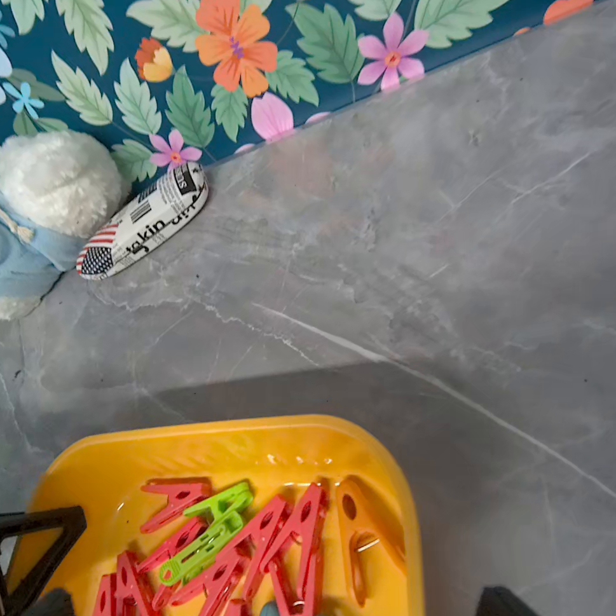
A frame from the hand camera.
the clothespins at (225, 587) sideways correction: left 0.9 in
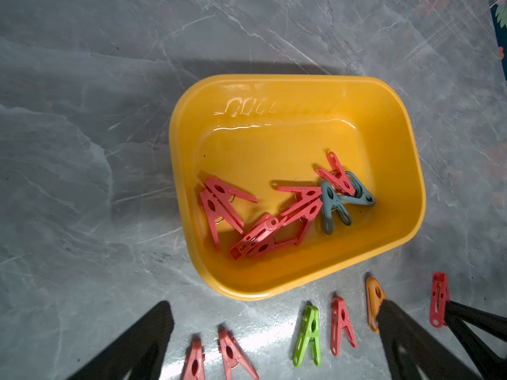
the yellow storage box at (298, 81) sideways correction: right 0.6 in
